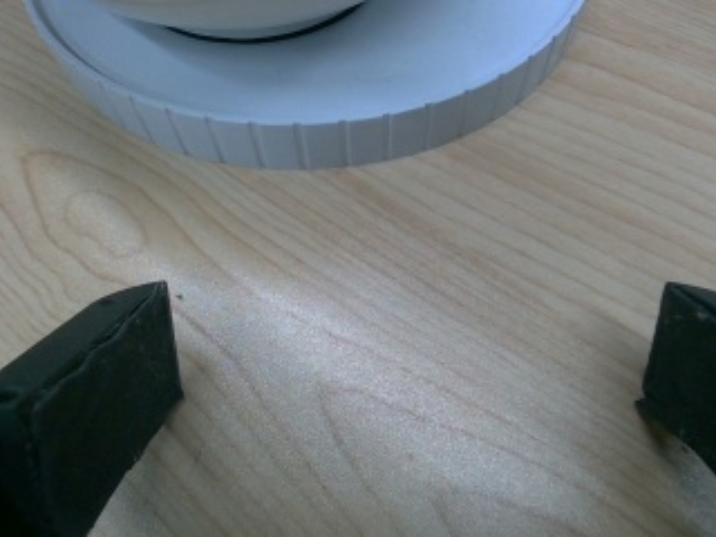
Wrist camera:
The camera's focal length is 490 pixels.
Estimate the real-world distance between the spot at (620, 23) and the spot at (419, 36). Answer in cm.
approximately 6.8 cm
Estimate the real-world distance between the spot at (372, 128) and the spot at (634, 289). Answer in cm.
approximately 6.8 cm
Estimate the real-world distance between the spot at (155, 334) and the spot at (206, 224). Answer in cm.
approximately 4.3 cm
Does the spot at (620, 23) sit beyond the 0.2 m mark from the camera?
no
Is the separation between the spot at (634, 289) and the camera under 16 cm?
yes
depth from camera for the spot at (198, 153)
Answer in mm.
approximately 121 mm
